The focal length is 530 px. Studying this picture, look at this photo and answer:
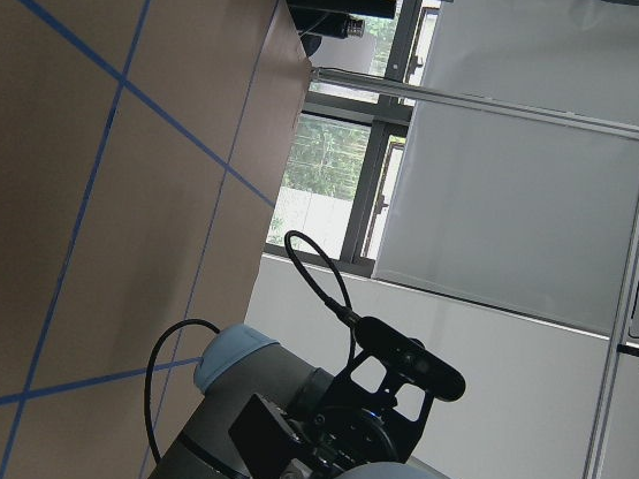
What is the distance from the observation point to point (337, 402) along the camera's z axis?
1.269ft

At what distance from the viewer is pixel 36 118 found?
0.546m

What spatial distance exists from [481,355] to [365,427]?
7.306 ft

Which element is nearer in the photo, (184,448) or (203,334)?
(184,448)

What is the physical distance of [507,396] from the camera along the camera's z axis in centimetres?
238.1

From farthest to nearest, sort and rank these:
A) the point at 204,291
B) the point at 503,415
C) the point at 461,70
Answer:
the point at 461,70, the point at 503,415, the point at 204,291

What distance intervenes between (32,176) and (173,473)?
0.332 metres

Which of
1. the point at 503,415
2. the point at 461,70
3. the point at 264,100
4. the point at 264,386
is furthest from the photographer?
the point at 461,70

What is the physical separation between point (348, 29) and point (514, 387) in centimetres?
176.4

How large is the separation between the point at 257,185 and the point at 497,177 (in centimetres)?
170.5

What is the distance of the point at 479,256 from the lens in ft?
8.457

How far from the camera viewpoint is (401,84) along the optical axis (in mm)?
1407

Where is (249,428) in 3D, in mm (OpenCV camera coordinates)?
(-37, 100, 282)

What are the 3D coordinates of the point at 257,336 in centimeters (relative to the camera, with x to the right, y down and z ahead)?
(-5.9, 9.2, 50.7)

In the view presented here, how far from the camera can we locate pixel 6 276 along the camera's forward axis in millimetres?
561

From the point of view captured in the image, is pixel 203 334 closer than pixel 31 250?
No

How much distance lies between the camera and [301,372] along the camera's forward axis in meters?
0.490

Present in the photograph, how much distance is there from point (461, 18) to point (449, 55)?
0.207 meters

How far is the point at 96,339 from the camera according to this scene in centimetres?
75.5

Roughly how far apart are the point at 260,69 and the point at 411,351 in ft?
2.868

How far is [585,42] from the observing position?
2706 mm

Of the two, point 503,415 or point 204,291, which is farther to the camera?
point 503,415

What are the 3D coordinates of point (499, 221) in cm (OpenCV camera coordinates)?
(87.6, -8.7, 258.5)
